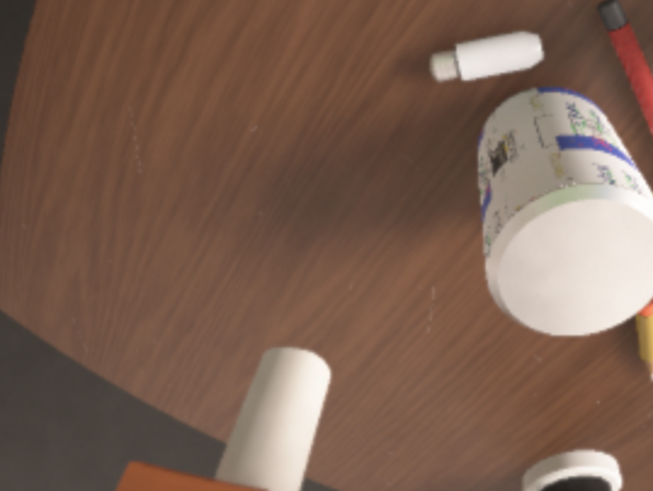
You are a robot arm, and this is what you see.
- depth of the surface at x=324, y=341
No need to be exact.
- The range from the camera to the surface at x=324, y=341 is 40 centimetres.
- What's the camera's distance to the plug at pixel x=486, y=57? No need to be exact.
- Measured from the camera, the plug at pixel x=486, y=57 is 24 centimetres away.
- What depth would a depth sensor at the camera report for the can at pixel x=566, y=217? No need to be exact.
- In this image, the depth of the can at pixel x=566, y=217 is roughly 18 centimetres.
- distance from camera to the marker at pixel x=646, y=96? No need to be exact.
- In this image, the depth of the marker at pixel x=646, y=96 is roughly 24 centimetres.
